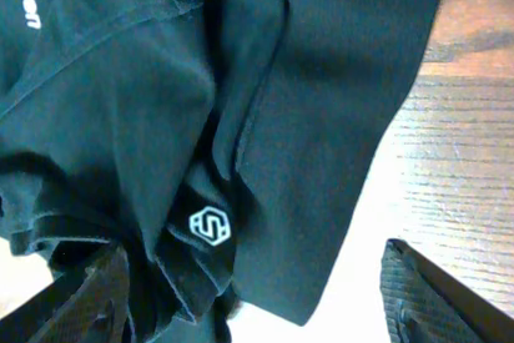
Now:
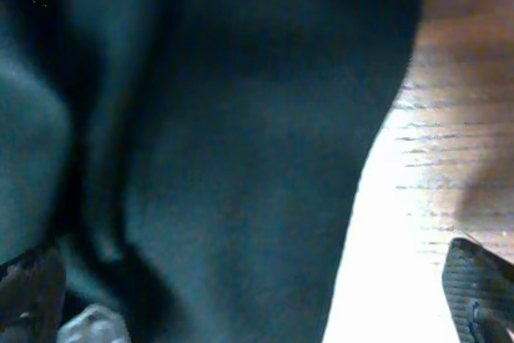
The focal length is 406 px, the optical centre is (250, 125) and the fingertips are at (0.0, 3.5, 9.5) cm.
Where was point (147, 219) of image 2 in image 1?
[250, 158]
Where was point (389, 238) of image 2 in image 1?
[389, 188]
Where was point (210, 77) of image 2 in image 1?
[300, 79]
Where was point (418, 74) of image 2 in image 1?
[417, 89]
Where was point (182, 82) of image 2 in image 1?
[284, 80]
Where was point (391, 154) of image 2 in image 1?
[396, 135]
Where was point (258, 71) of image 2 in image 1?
[327, 78]
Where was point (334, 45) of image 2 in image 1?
[371, 67]
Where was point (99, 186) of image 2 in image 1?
[225, 135]
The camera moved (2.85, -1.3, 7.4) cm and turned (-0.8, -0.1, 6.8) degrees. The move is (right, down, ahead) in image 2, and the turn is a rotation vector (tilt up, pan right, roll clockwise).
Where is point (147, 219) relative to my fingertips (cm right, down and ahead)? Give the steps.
Same point in image 1: (250, 158)
Lens distortion: small
Without the rotation = (250, 158) rotated by (0.8, 0.1, -6.8) degrees = (254, 152)
Parallax in x = 254 - 147 = 107 px
Pixels from centre = 254 - 250 = 4 px
Depth = (focal length * move right - pixels from centre * move ahead) / parallax = (406 * 2.85 - 4 * 7.4) / 107 = (1157.1 - 29.6) / 107 = 1127.5 / 107 = 10.5 cm
Right of the camera = (x - centre x) * depth / focal length = (147 - 250) * 10.5 / 406 = -2.7 cm
Down from the camera = (y - centre y) * depth / focal length = (219 - 125) * 10.5 / 406 = 2.4 cm
From the fingertips = (right, down, depth) - fingertips = (-2.7, 2.4, 10.5) - (0.0, 3.5, 9.5) = (-2.7, -1.1, 1.0) cm
Between the fingers? maybe
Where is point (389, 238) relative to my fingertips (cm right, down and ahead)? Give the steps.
Same point in image 1: (389, 188)
Lens distortion: small
Without the rotation = (389, 188) rotated by (0.8, 0.1, -6.8) degrees = (396, 165)
Parallax in y = 165 - 238 = -73 px
Pixels from centre = 165 - 125 = 40 px
Depth = (focal length * move down - pixels from centre * move ahead) / parallax = (406 * (-1.3) - 40 * 7.4) / (-73) = (-527.8 - 296) / (-73) = -823.8 / (-73) = 11.3 cm
Right of the camera = (x - centre x) * depth / focal length = (389 - 250) * 11.3 / 406 = 3.9 cm
Down from the camera = (y - centre y) * depth / focal length = (238 - 125) * 11.3 / 406 = 3.1 cm
From the fingertips = (right, down, depth) - fingertips = (3.9, 3.1, 11.3) - (0.0, 3.5, 9.5) = (3.9, -0.4, 1.8) cm
Between the fingers? no
